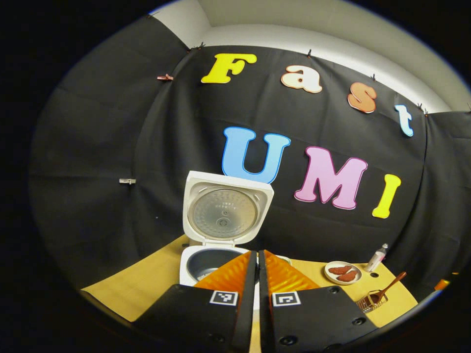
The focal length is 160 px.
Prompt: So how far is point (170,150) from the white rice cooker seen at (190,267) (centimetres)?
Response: Measured in 3D, the distance from point (170,150) to the white rice cooker seen at (190,267) is 68 cm.

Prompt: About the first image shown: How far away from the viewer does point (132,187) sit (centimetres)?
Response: Seen from the camera, point (132,187) lies at a depth of 79 cm.

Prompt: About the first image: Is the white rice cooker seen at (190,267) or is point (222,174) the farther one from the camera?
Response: Between the white rice cooker seen at (190,267) and point (222,174), the greater distance from the camera belongs to point (222,174).

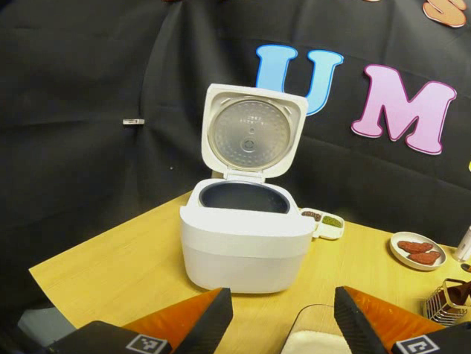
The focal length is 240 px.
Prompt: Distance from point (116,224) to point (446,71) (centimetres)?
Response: A string stretched from point (446,71) to point (116,224) would measure 162 cm.

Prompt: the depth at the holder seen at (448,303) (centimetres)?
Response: The distance from the camera to the holder seen at (448,303) is 23 cm.

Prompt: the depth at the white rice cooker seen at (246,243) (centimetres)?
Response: From the lens, the white rice cooker seen at (246,243) is about 35 cm away.

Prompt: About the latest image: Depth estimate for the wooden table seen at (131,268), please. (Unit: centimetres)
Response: Seen from the camera, the wooden table seen at (131,268) lies at a depth of 45 cm.

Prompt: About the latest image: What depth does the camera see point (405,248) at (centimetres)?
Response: The range from the camera to point (405,248) is 55 cm.

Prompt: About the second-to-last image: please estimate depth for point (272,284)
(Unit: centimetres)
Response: The depth of point (272,284) is 7 cm.

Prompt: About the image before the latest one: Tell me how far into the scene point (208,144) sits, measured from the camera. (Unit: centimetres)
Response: The range from the camera to point (208,144) is 79 cm.

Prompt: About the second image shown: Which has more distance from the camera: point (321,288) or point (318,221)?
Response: Between point (318,221) and point (321,288), the greater distance from the camera belongs to point (318,221).

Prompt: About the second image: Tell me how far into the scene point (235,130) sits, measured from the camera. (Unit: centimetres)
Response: Seen from the camera, point (235,130) lies at a depth of 56 cm.

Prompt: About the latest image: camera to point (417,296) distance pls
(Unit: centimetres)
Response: Looking through the camera, point (417,296) is about 36 cm away.

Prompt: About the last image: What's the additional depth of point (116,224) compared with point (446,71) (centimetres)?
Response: Point (116,224) sits deeper in the scene than point (446,71), by 56 cm.

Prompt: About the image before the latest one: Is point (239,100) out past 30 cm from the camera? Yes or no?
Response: yes

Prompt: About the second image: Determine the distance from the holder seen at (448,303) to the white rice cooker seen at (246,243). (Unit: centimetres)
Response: The real-world distance between the holder seen at (448,303) and the white rice cooker seen at (246,243) is approximately 39 cm.

